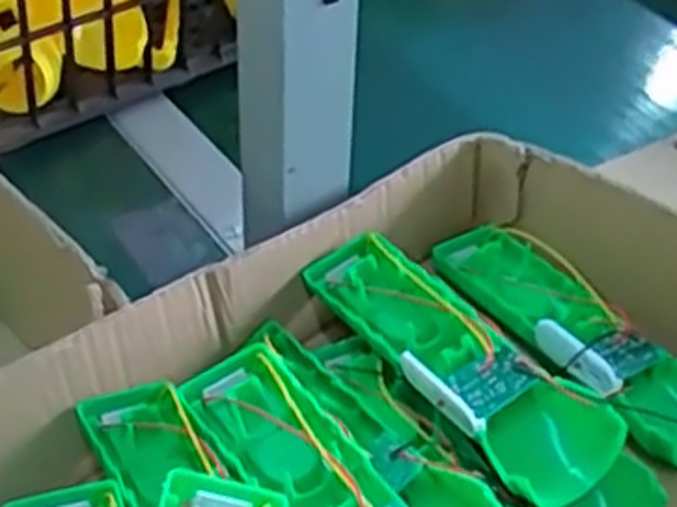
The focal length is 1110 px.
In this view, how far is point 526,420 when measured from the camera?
0.45m

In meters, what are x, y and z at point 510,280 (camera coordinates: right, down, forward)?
(0.086, 0.014, 0.559)

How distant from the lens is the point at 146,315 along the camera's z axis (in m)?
0.47

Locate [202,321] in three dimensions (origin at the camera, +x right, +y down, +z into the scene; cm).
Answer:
(-6.0, 3.0, 48.9)

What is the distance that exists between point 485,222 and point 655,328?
0.10 m

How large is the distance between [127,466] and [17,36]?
1.061ft

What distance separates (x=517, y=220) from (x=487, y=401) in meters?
0.15

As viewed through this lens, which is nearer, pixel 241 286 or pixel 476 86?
pixel 241 286

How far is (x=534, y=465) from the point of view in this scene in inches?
17.43

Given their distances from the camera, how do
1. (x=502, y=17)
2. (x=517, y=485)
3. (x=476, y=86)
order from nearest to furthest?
(x=517, y=485), (x=476, y=86), (x=502, y=17)

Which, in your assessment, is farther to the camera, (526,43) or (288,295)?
(526,43)

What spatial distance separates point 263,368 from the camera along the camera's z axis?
448mm

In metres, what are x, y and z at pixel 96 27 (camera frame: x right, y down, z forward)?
(-0.146, -0.136, 0.667)

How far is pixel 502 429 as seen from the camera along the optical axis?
1.489ft

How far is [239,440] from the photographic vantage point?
0.43 metres

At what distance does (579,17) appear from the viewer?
1.33 metres

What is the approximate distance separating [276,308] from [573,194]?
0.530 feet

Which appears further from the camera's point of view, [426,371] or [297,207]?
[297,207]

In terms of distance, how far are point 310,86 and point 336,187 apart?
0.204 feet

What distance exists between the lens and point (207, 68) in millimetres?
744

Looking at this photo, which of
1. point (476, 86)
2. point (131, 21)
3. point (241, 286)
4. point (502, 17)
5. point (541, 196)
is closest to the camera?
point (241, 286)

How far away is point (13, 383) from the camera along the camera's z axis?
0.43 m

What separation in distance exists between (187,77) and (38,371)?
0.34 metres
